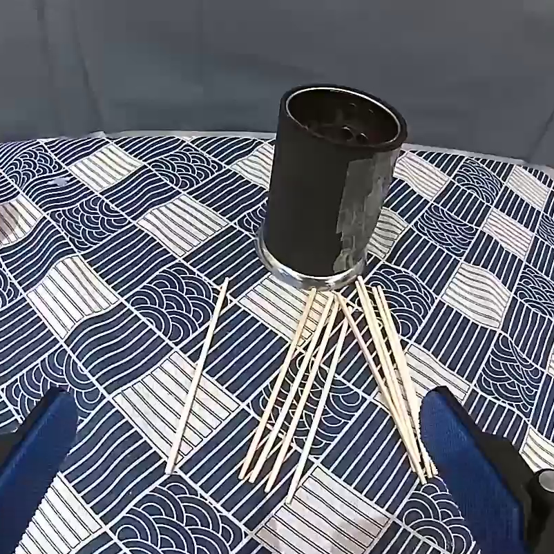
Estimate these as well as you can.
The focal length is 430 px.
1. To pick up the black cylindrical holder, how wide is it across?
10.0cm.
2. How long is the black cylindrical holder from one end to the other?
19.3cm.
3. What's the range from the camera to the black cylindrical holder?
29.9cm.
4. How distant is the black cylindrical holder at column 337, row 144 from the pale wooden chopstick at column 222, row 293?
17.6cm.
